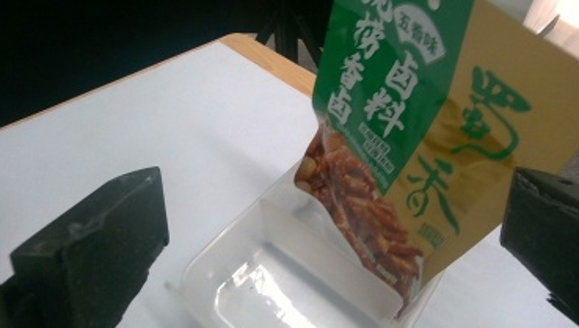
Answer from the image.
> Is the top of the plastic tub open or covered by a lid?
The tub is open at the top, with no lid on it.
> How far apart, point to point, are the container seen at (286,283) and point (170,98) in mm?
The vector from the container seen at (286,283) to point (170,98) has a length of 308 mm.
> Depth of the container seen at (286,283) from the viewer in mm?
The depth of the container seen at (286,283) is 291 mm.
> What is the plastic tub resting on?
a white tabletop
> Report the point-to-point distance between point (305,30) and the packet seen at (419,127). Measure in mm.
Point (305,30) and the packet seen at (419,127) sit about 1423 mm from each other.
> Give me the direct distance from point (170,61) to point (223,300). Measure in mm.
Measured point to point, point (170,61) and point (223,300) are 386 mm apart.
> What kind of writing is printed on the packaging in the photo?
It has Chinese characters printed on it.
